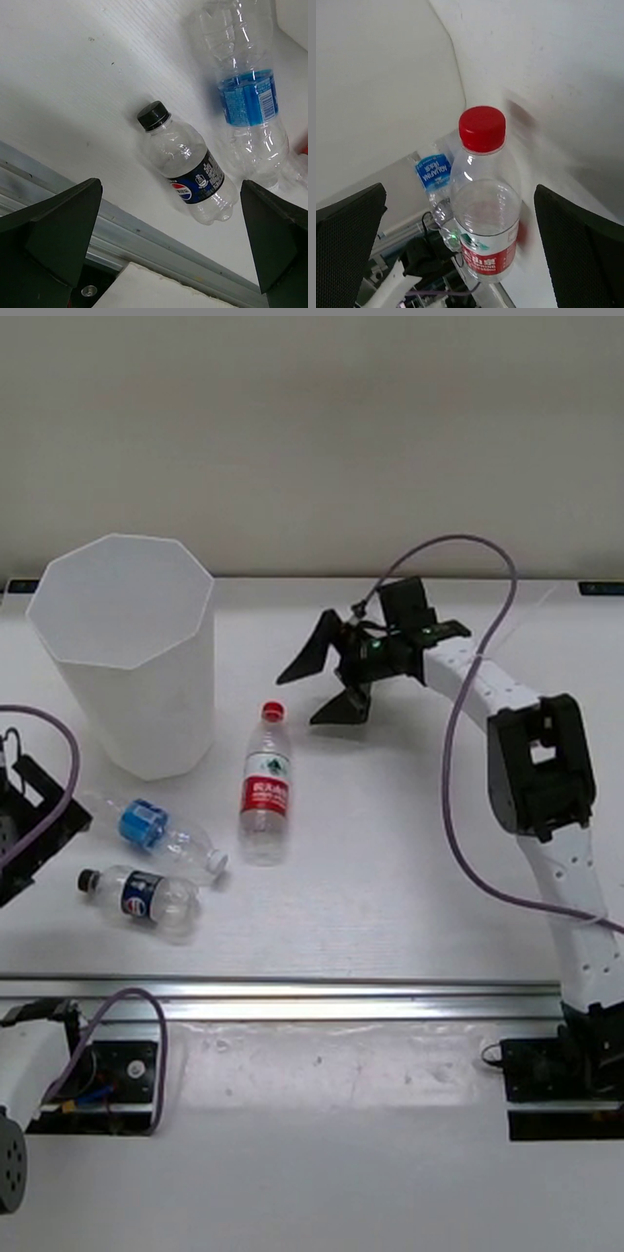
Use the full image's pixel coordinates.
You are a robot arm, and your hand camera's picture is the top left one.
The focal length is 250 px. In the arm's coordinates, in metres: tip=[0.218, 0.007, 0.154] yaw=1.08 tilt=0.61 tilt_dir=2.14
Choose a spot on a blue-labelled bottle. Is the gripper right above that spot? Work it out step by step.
Blue-labelled bottle: pixel (247, 96)
Spot straight below the gripper: (132, 127)
Gap right in the picture: about 0.105 m
Gap up in the picture: about 0.035 m
Picture right, in the arm's axes = (cos(yaw), sin(yaw)) = (cos(1.08), sin(1.08)) = (0.471, 0.882)
Picture up, in the arm's axes = (-sin(yaw), cos(yaw)) = (-0.882, 0.471)
Move = gap right * picture right + gap up * picture up = 0.105 * (0.471, 0.882) + 0.035 * (-0.882, 0.471) = (0.019, 0.109) m
Goal = tip + move = (0.218, 0.007) + (0.019, 0.109) = (0.237, 0.116) m
Distance to move = sqrt(0.019^2 + 0.109^2) = 0.111 m
Lined up (within 0.02 m)? 0.111 >= 0.02, so no
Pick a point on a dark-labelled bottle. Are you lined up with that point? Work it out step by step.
Dark-labelled bottle: pixel (187, 173)
Spot straight below the gripper: (132, 127)
Gap right in the picture: about 0.045 m
Gap up in the picture: about -0.040 m
Picture right, in the arm's axes = (cos(yaw), sin(yaw)) = (cos(1.08), sin(1.08)) = (0.471, 0.882)
Picture up, in the arm's axes = (-sin(yaw), cos(yaw)) = (-0.882, 0.471)
Move = gap right * picture right + gap up * picture up = 0.045 * (0.471, 0.882) + (-0.040) * (-0.882, 0.471) = (0.056, 0.021) m
Goal = tip + move = (0.218, 0.007) + (0.056, 0.021) = (0.274, 0.028) m
Distance to move = sqrt(0.056^2 + 0.021^2) = 0.060 m
Lined up (within 0.02 m)? 0.060 >= 0.02, so no
